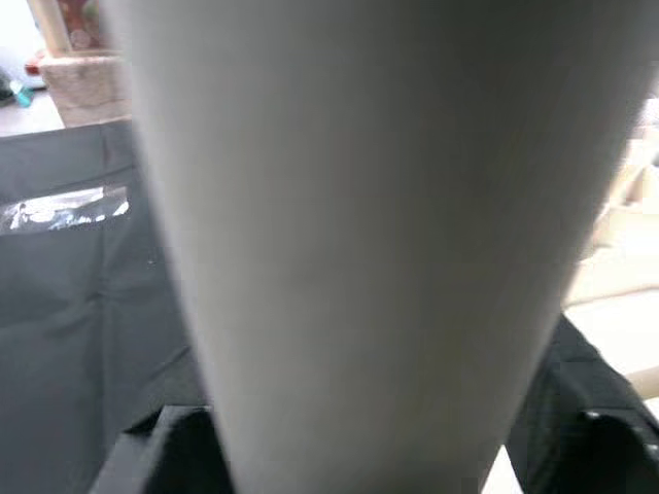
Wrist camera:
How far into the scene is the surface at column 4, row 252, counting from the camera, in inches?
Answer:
11.2 in.
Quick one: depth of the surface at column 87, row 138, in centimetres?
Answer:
45.0 cm.
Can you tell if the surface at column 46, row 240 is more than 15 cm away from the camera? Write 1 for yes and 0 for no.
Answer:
1
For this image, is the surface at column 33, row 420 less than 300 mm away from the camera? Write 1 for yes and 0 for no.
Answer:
1
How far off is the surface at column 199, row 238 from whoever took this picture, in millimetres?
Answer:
46 mm.
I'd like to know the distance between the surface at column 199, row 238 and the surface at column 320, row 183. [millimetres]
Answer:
16 mm.
